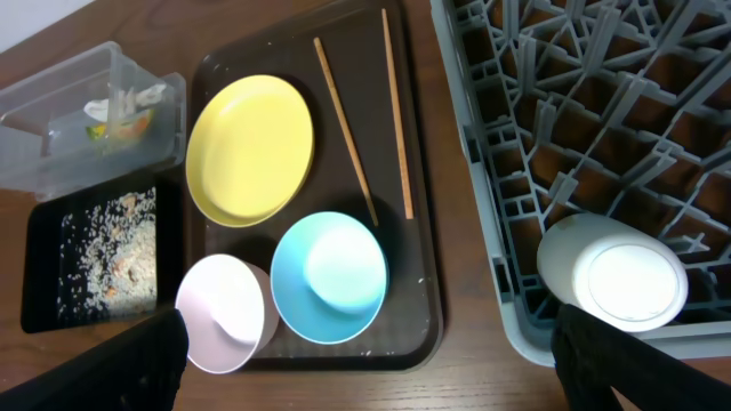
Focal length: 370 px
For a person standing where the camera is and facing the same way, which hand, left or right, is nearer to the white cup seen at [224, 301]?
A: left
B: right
A: left

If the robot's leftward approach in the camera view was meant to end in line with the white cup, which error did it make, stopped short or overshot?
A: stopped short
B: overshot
A: stopped short

